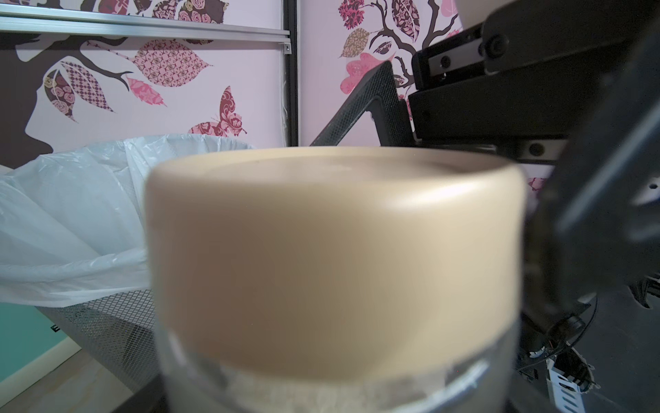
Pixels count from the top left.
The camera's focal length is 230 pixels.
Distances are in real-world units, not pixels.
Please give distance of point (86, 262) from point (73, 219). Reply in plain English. The distance separating point (86, 262) and point (73, 219) is roughly 0.180 m.
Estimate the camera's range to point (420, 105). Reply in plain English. The distance from the camera to point (420, 105) is 0.128 m.
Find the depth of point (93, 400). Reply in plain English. Point (93, 400) sits 0.309 m from the camera.
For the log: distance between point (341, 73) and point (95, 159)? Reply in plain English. Measured in 3D, the distance from point (341, 73) to point (95, 159) is 0.642 m.
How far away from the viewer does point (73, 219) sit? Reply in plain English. Point (73, 219) is at a depth of 0.272 m.
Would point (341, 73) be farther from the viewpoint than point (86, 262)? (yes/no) Yes.
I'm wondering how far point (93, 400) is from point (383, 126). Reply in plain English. A straight line from point (383, 126) to point (93, 400) would be 0.493 m long.
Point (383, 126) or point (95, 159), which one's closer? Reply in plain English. Of point (383, 126) and point (95, 159), the one nearer the lens is point (383, 126).
